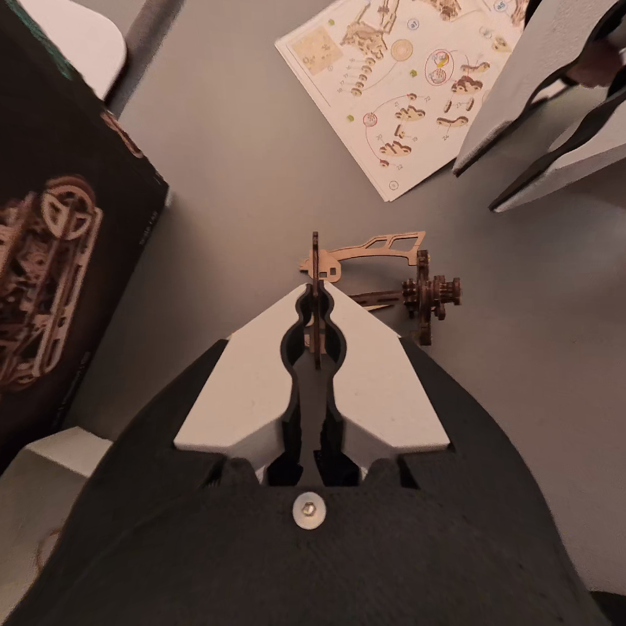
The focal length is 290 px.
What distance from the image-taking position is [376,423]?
69mm

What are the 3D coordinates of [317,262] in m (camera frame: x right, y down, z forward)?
(0.002, -0.028, 0.155)

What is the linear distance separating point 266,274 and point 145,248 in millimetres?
79

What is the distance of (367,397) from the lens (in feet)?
0.25

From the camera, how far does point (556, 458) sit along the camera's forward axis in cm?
18.5

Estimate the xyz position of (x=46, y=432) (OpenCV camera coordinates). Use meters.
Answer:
(-0.149, 0.066, 0.163)

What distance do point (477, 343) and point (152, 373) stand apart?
0.21 meters

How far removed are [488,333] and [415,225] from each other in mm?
88

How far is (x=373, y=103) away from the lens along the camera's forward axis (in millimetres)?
201

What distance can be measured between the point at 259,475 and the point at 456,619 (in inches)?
2.16

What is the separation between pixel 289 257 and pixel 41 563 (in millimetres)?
224

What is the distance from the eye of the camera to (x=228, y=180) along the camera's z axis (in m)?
0.19

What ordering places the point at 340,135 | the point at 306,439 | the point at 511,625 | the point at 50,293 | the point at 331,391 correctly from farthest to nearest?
the point at 340,135, the point at 306,439, the point at 50,293, the point at 331,391, the point at 511,625

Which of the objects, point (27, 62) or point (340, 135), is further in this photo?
point (340, 135)

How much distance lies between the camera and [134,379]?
17.8cm

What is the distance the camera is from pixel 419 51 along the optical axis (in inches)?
7.88

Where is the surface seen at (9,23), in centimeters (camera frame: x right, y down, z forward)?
(-8.8, -8.4, 8.3)

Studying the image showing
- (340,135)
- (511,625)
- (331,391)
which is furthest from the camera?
(340,135)

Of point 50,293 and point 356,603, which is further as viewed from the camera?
point 50,293

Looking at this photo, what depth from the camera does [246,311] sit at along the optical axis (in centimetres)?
18.5

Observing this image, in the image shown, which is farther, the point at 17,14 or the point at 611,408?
the point at 611,408

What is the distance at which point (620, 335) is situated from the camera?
0.20 metres

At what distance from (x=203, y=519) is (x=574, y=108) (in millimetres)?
328
